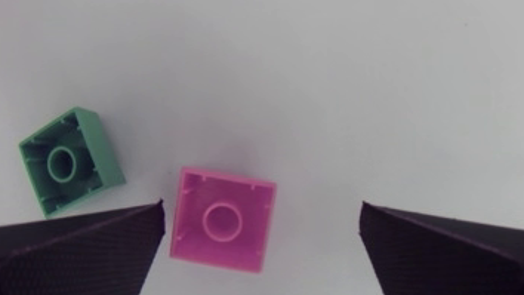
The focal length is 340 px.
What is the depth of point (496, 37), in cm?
13.8
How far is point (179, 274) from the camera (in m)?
0.123
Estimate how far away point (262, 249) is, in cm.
10.7
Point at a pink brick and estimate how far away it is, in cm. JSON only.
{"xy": [225, 200], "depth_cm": 10.9}
